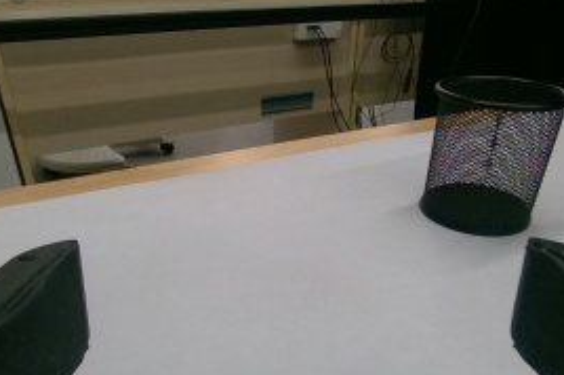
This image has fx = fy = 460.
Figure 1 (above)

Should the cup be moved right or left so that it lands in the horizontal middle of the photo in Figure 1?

left

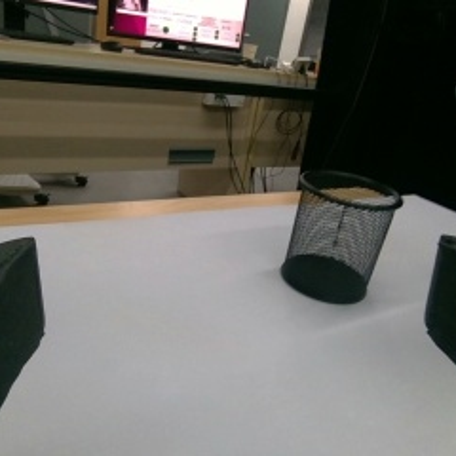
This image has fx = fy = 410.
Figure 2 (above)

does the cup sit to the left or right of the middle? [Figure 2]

right

